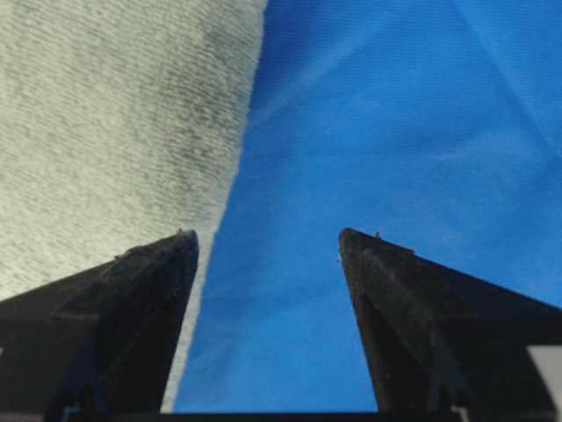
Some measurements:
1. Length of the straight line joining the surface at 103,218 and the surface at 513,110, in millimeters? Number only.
185
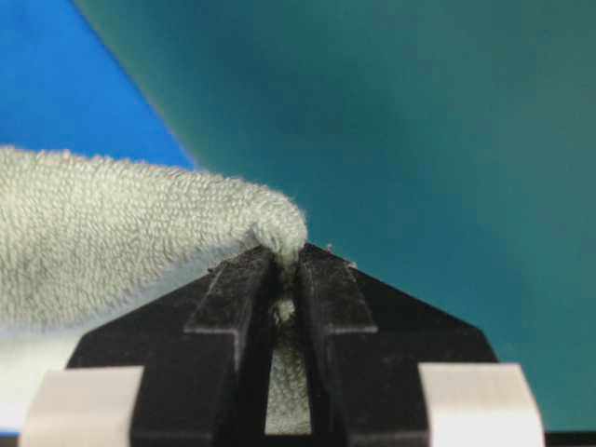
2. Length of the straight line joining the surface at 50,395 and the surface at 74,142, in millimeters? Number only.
473
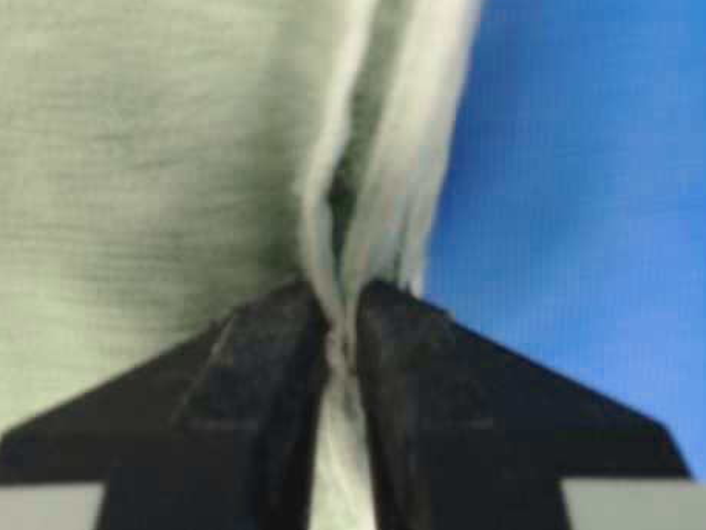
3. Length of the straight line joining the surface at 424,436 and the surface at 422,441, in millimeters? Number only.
1
